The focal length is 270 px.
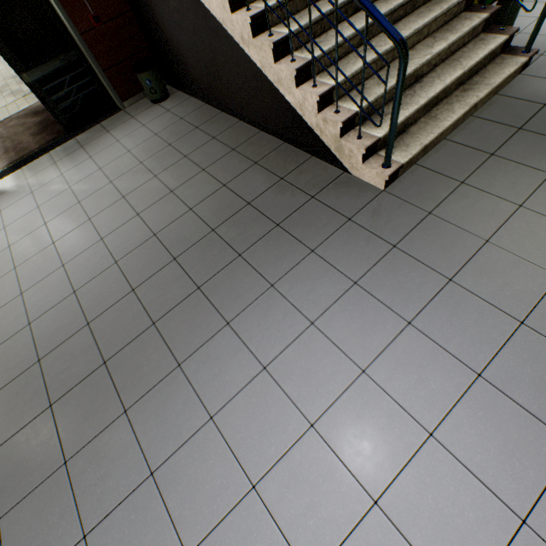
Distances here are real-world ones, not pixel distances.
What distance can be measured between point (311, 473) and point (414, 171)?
280 centimetres

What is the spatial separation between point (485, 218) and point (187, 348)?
276cm

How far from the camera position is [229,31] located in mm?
2979

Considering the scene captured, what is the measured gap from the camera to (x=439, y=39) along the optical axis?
3.07 m

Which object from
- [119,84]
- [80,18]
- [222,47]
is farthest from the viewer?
[119,84]

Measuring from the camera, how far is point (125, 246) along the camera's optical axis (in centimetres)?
309

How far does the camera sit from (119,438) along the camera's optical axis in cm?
199

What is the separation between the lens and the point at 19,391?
2367mm

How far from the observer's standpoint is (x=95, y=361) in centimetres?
237

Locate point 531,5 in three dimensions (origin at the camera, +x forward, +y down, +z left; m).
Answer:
(4.12, -4.03, -3.89)

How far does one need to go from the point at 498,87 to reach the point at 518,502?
13.0 feet

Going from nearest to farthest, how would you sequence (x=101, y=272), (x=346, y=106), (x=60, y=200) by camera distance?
(x=346, y=106) → (x=101, y=272) → (x=60, y=200)

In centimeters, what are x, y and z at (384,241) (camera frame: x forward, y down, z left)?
(243, -28, -99)

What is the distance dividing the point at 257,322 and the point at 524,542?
1879mm

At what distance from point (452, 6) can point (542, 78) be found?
4.37 ft

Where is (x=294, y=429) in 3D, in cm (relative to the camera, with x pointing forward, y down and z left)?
(180, 103, -14)

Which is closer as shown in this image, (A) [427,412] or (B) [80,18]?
(A) [427,412]

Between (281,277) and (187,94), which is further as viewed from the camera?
(187,94)

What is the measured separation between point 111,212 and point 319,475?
3590 mm

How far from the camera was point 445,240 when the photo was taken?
2311mm

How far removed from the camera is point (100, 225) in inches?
133

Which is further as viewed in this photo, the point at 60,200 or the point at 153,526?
the point at 60,200

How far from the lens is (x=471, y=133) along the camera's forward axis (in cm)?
293
